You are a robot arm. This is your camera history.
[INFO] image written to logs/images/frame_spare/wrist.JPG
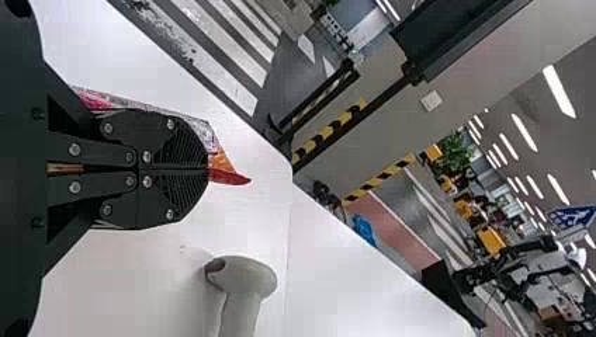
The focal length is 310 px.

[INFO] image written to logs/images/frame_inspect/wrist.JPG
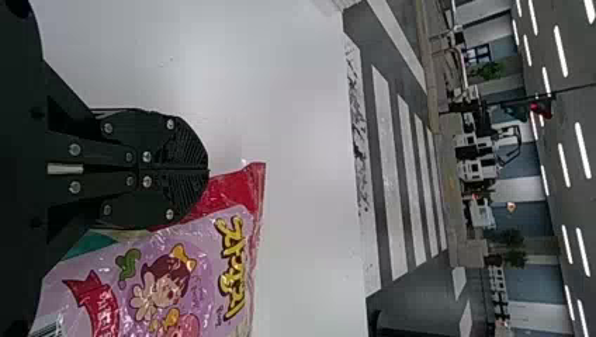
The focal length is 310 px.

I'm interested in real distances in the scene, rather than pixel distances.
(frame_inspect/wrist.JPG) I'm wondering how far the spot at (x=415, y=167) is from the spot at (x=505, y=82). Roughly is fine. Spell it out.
One thousand one hundred twenty-six centimetres.
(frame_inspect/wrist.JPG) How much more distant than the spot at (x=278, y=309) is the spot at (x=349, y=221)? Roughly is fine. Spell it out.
Eighteen centimetres.
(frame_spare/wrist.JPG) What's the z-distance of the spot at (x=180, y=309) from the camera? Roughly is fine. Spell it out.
Thirty-two centimetres.
